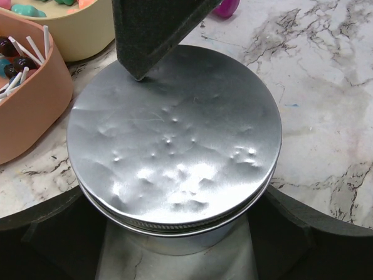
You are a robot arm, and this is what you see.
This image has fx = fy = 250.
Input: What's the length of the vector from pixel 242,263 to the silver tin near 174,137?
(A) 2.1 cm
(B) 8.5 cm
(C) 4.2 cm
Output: B
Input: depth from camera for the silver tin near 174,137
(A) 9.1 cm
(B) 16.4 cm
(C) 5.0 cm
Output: A
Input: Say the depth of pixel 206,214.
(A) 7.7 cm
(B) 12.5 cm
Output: A
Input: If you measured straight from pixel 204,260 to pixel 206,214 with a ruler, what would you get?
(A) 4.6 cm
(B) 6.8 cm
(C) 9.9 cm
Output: B
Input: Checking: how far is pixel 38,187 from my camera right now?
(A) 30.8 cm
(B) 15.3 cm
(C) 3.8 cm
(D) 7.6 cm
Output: B
